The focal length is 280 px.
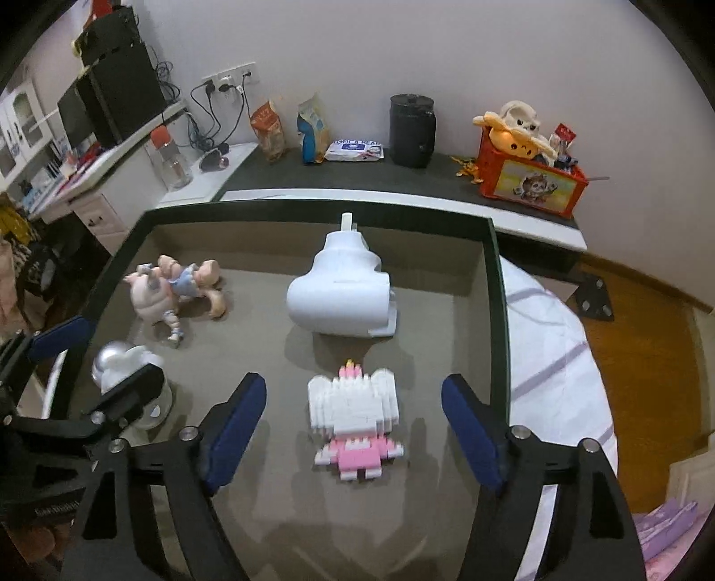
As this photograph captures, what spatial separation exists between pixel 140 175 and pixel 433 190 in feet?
3.269

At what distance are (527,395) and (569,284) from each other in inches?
32.46

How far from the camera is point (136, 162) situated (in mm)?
639

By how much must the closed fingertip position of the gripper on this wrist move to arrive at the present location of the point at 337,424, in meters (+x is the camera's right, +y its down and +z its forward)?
(-0.008, 0.018, -0.010)

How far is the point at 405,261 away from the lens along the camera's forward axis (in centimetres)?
18.0

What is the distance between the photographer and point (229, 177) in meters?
0.803

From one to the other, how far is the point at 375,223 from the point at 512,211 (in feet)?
2.315

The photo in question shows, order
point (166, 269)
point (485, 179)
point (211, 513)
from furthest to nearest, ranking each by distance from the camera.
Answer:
point (485, 179)
point (166, 269)
point (211, 513)

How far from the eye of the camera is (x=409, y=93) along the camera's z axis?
667mm

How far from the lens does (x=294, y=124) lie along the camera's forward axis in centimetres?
83.4

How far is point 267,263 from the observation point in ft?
0.664

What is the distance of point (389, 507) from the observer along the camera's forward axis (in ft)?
0.385

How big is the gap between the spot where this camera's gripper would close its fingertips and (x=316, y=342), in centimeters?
4.9

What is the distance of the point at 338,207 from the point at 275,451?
149 millimetres

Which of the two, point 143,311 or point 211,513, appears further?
point 143,311

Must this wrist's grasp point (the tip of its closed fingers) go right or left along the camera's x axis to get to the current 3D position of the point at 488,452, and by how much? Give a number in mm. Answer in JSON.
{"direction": "right", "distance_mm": 40}

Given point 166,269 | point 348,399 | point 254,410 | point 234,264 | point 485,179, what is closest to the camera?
point 254,410

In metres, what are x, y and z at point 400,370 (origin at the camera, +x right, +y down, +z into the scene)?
(0.028, 0.037, 0.157)

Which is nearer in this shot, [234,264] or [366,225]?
[366,225]

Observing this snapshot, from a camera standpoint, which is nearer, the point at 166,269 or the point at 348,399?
the point at 348,399

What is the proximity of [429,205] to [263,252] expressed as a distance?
60.1 cm

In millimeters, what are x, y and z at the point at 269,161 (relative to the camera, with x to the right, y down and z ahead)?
(-300, -530, 870)

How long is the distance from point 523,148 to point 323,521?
2.594 feet

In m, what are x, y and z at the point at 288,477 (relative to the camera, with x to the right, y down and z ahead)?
(-0.035, 0.095, 0.129)

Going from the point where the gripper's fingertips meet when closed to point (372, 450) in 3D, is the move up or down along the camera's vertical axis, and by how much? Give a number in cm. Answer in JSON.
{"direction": "down", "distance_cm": 3.0}

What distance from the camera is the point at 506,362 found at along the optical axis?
0.100 metres

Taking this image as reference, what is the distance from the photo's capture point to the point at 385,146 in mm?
849
